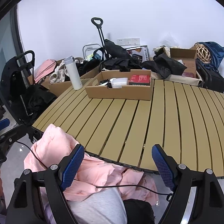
Tell me which of the slatted tan counter seen at (154, 120) and the surface at (91, 91) is more distant from the lens.

The surface at (91, 91)

please estimate depth for the surface at (41, 65)
Measure in millimetres.

About 1257 millimeters

Which is closest to the camera between the surface at (171, 122) and the surface at (122, 40)?

The surface at (171, 122)

By what amount is the surface at (103, 79) deeper than the surface at (112, 127)? Measure in millimetres.

About 305 millimeters

What is the true 3D distance from the slatted tan counter seen at (154, 120) to the surface at (112, 127)? Measure in millimetres.

About 154 millimeters

Range to the surface at (71, 33)? Measure in millimetres.

About 1076 millimeters

